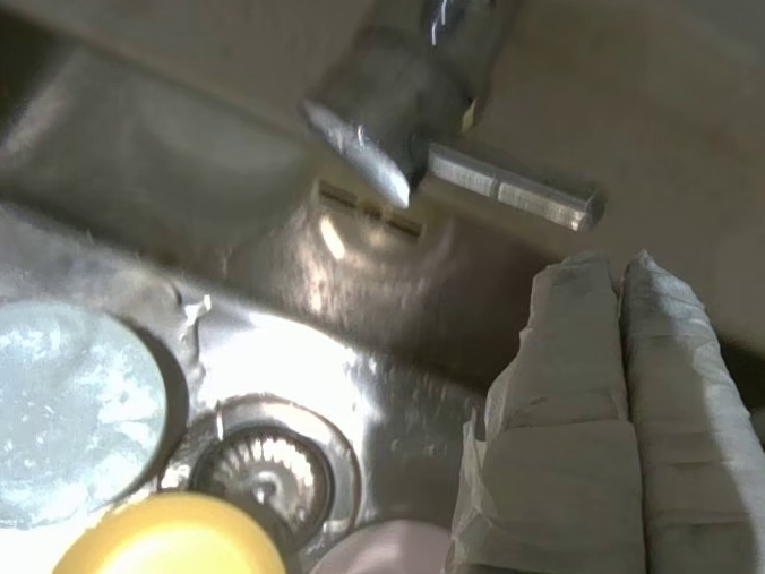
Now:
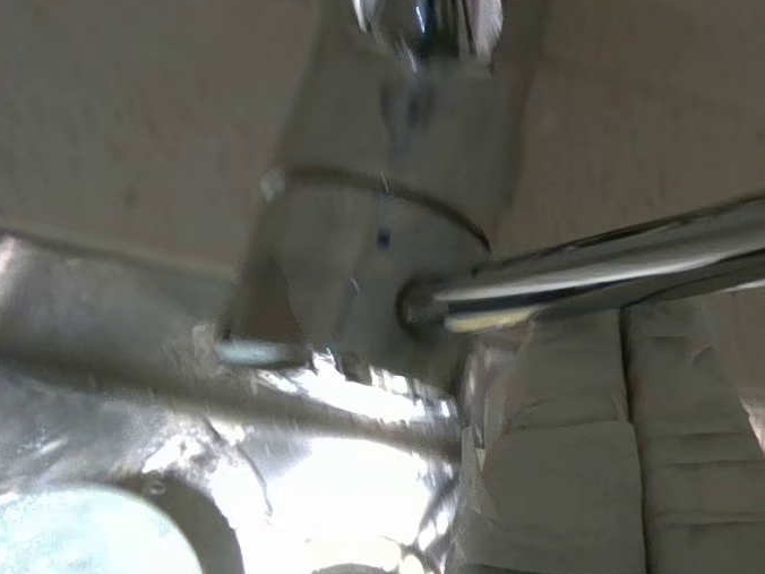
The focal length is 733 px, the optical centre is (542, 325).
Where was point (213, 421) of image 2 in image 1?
[183, 288]
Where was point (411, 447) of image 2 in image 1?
[348, 341]
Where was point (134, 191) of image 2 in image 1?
[221, 50]
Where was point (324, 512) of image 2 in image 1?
[263, 378]
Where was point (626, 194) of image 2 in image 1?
[549, 129]
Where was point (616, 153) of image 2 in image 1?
[547, 102]
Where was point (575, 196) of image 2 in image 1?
[515, 122]
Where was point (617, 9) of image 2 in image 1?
[563, 8]
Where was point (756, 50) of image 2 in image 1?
[647, 53]
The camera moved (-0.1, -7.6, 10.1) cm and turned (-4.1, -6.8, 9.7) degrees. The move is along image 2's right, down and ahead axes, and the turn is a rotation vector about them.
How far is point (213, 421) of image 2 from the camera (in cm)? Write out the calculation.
Match in image 1: (183, 288)
Lens distortion: small
With the camera's turn undone = (183, 288) rotated by (4.1, 6.8, -9.7) degrees = (279, 290)
Disparity in y = 290 − 421 = -131 px
Pixels from centre = 290 − 325 = -35 px
Depth = (focal length × move down − pixels from centre × move ahead) / disparity = (733 × (-7.6) − (-35) × 10.1) / (-131) = (-5570.8 − (-353.5)) / (-131) = -5217.3 / (-131) = 39.8 cm
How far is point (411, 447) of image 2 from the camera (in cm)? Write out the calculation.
Match in image 1: (348, 341)
Lens distortion: small
With the camera's turn undone = (348, 341) rotated by (4.1, 6.8, -9.7) degrees = (439, 313)
Disparity in y = 313 − 447 = -134 px
Pixels from centre = 313 − 325 = -12 px
Depth = (focal length × move down − pixels from centre × move ahead) / disparity = (733 × (-7.6) − (-12) × 10.1) / (-134) = (-5570.8 − (-121.2)) / (-134) = -5449.6 / (-134) = 40.7 cm
